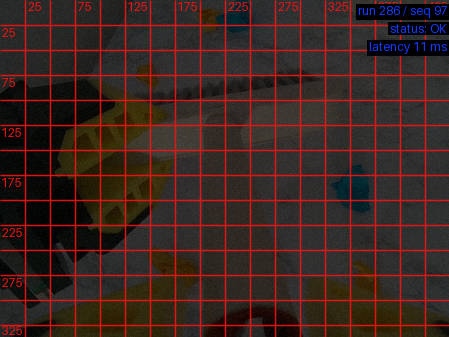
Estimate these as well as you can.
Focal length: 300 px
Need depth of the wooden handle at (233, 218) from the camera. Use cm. That's 9.3 centimeters.
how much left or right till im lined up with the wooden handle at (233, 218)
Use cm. 0.4 centimeters left, approximately.
